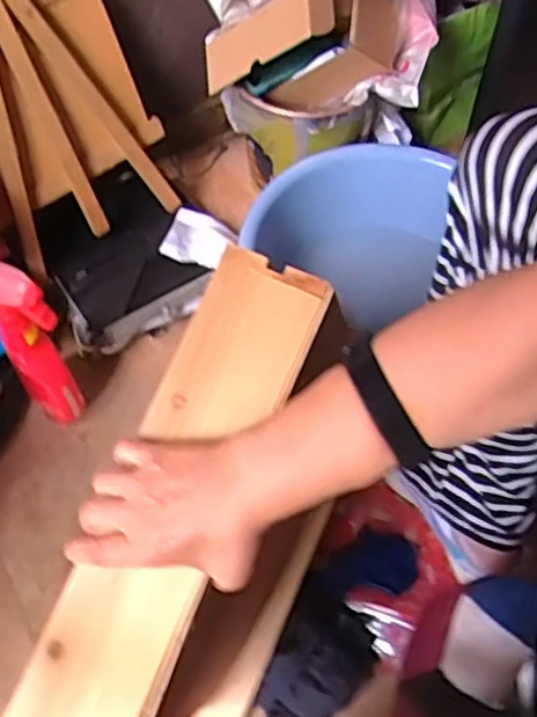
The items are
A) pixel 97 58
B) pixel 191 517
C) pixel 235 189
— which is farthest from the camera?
pixel 235 189

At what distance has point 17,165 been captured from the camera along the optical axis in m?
0.899

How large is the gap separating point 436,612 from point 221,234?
2.048 feet

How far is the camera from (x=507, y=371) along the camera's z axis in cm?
38.2

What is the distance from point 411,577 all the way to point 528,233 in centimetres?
45.8

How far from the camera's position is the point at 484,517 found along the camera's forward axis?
746 mm

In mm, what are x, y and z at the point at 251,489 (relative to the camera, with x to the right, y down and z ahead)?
(-10, 78, 456)

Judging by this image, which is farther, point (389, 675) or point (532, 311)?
point (389, 675)

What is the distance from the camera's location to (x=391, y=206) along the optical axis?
100.3 cm

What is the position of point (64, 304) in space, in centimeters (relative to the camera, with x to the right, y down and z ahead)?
(-28.0, -7.5, 100.1)

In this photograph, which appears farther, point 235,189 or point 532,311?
point 235,189

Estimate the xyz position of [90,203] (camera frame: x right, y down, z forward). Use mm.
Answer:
(-240, -210, 975)

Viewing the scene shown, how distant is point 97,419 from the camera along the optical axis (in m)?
0.940

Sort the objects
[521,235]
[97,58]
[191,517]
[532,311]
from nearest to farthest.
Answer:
1. [532,311]
2. [191,517]
3. [521,235]
4. [97,58]

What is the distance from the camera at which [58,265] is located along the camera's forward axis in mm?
984

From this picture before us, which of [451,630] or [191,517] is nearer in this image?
[191,517]

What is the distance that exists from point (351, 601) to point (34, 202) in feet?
2.020

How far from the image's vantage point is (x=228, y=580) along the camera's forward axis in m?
0.492

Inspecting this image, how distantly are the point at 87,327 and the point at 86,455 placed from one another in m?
0.167

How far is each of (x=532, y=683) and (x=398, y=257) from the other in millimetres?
718

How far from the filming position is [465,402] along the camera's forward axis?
40.1 cm

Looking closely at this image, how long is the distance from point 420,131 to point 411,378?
88.5cm

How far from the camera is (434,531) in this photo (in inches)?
32.56
